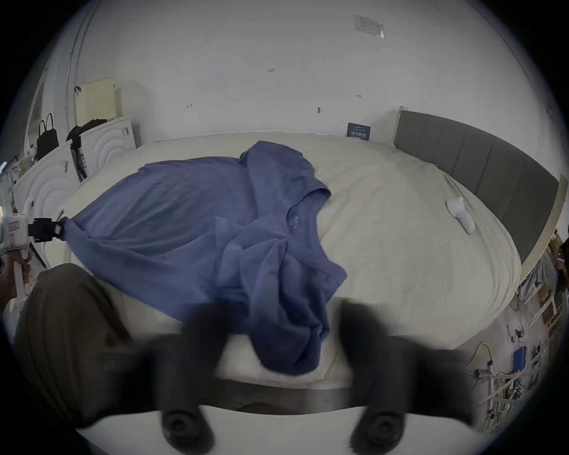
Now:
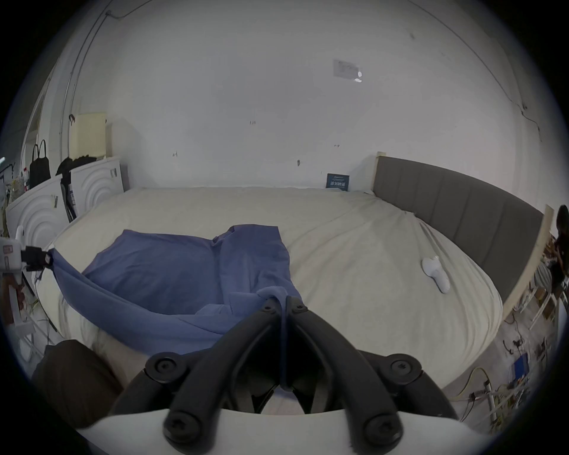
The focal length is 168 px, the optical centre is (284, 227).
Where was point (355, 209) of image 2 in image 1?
[378, 152]
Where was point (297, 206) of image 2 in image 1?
[319, 145]
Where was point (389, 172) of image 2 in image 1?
[411, 126]
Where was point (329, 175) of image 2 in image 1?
[350, 124]
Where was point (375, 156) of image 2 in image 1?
[397, 110]
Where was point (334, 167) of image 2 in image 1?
[355, 118]
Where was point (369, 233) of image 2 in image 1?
[393, 170]
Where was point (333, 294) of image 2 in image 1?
[365, 207]
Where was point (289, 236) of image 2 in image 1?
[314, 162]
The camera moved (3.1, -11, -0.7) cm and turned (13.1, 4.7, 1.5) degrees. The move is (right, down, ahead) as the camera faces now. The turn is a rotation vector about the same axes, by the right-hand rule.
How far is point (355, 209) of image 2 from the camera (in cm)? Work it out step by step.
Same point in image 1: (378, 152)
Lens distortion: too large to triangulate
Depth by eye ≈ 76.3 cm
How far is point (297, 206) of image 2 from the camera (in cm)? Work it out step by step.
Same point in image 1: (319, 145)
Lens distortion: too large to triangulate
Depth by eye ≈ 76.4 cm
